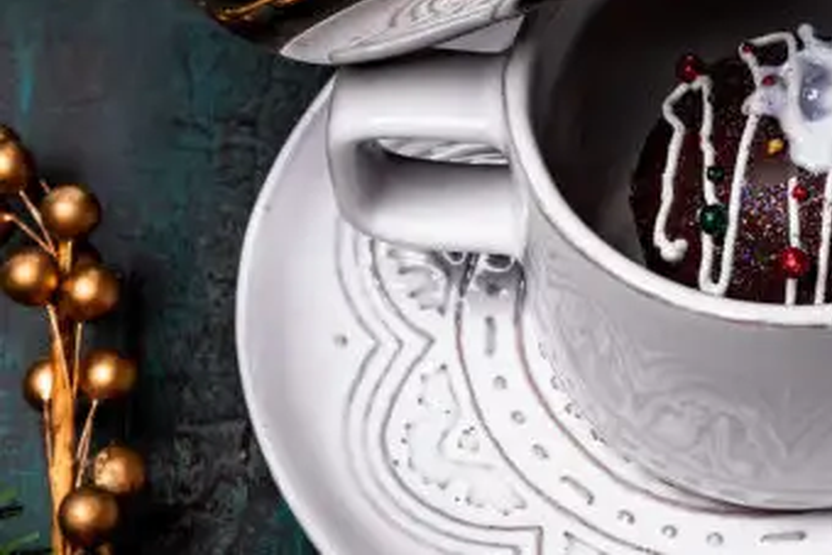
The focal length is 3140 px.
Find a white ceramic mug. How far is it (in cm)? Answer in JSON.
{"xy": [681, 336], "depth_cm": 52.2}
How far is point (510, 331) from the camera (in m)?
0.603
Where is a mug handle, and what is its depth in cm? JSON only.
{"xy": [422, 182], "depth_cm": 56.9}
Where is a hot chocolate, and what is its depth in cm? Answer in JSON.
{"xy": [798, 211], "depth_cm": 56.0}
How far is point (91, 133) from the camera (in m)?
0.667
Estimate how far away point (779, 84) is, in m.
0.574
